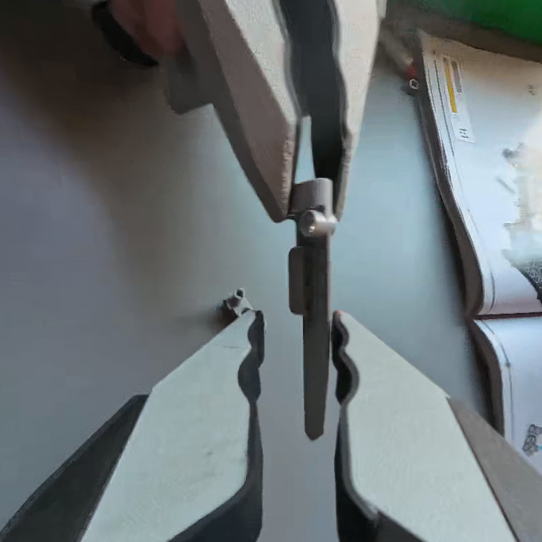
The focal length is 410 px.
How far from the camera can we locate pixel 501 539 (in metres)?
0.055

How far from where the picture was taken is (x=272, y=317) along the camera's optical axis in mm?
199

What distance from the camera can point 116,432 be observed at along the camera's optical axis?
0.268ft

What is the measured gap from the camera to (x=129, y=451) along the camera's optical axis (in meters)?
0.076

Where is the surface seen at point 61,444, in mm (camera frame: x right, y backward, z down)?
(-81, -155, 69)

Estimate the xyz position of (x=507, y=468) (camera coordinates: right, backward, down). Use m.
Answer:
(0.044, -0.068, 0.037)

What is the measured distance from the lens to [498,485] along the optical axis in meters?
0.065

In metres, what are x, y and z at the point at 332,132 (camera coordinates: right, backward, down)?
(0.020, -0.137, -0.039)

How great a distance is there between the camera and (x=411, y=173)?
0.260 m

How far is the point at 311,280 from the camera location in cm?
12.7

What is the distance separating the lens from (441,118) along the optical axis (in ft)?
0.899

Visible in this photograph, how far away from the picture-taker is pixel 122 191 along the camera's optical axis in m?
0.207
